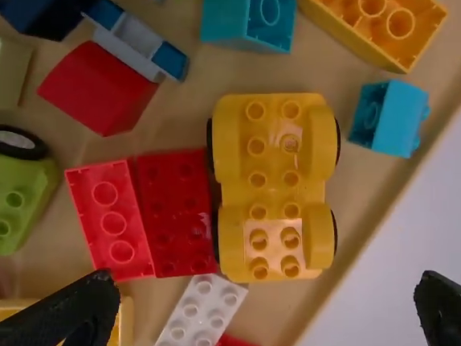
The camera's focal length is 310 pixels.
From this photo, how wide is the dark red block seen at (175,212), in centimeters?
3.4 centimeters
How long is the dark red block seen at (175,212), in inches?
2.5 inches
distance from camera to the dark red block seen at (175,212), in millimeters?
154 millimeters
